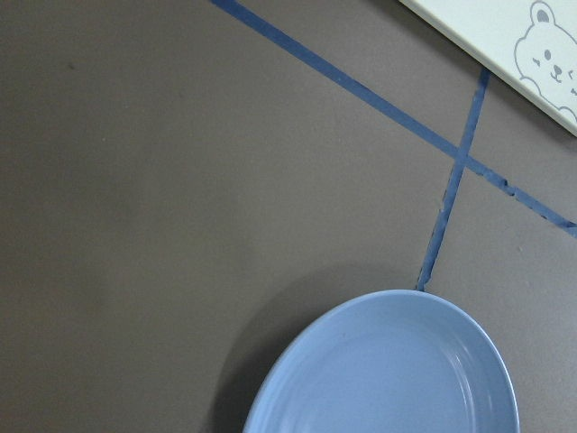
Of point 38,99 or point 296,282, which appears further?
point 296,282

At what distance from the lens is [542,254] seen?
0.34 m

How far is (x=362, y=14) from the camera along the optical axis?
295 mm

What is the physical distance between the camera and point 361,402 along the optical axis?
0.866 feet

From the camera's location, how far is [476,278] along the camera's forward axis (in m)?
0.32

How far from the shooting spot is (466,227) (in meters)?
0.32

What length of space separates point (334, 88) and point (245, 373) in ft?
0.62

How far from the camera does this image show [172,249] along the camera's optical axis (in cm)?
23.2

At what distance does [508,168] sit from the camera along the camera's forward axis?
0.34 meters

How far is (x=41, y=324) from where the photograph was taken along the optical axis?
0.20 meters

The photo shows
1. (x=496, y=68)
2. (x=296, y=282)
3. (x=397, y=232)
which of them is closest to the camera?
(x=296, y=282)

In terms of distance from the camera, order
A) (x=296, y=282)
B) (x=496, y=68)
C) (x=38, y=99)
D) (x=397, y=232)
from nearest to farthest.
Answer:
(x=38, y=99) → (x=296, y=282) → (x=397, y=232) → (x=496, y=68)

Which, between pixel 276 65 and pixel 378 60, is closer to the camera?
pixel 276 65

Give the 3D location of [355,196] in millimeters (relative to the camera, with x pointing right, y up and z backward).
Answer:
(45, 15, -281)

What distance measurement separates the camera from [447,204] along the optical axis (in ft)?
1.02

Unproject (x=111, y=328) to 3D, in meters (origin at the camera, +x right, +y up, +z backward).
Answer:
(-0.092, -0.057, -0.217)

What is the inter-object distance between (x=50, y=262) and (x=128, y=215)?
0.04 metres

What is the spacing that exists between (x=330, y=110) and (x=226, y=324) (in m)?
0.15

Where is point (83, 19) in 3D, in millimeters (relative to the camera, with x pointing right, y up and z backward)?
(-111, 108, -226)

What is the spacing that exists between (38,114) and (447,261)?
27.4cm

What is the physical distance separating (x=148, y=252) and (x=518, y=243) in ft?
0.93

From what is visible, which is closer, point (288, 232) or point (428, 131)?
point (288, 232)

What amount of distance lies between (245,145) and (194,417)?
0.514 ft
